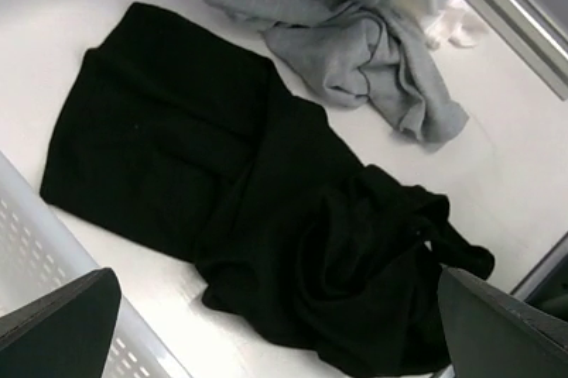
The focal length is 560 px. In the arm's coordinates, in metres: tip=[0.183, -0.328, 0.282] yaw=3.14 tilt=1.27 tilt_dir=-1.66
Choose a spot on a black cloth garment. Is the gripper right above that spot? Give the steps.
Black cloth garment: at (187, 151)
Going straight down, the gripper lands at: (177, 376)
Offset right in the picture: about -0.006 m
Offset up in the picture: about 0.170 m
Picture right, in the arm's axes = (cos(yaw), sin(yaw)) = (cos(3.14), sin(3.14)) = (-1.000, 0.002)
Picture up, in the arm's axes = (-sin(yaw), cos(yaw)) = (-0.002, -1.000)
Move = offset right * picture right + offset up * picture up = -0.006 * (-1.000, 0.002) + 0.170 * (-0.002, -1.000) = (0.006, -0.170) m
New position = tip + move = (0.183, -0.328) + (0.006, -0.170) = (0.189, -0.498) m
Length of the move = sqrt(0.006^2 + (-0.170)^2) = 0.170 m
Lined up (within 0.02 m)? 0.170 >= 0.02, so no
